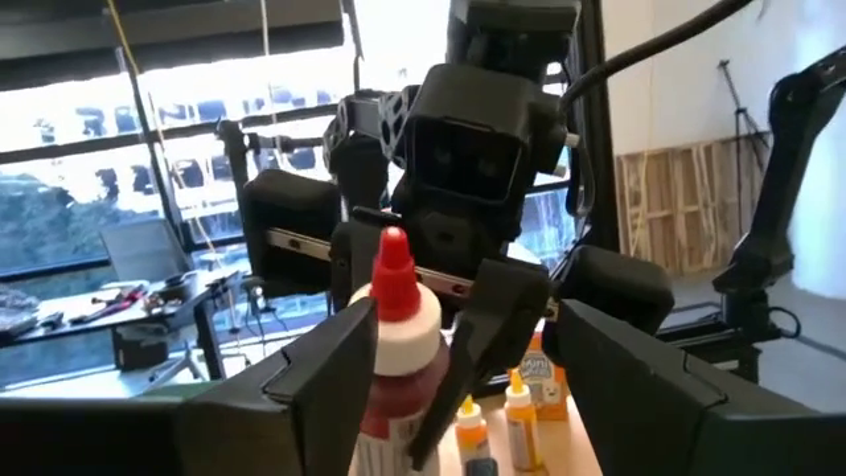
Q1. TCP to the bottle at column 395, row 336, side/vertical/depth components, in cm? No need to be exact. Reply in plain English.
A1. You'd move 2 cm to the left, 1 cm down and 0 cm forward.

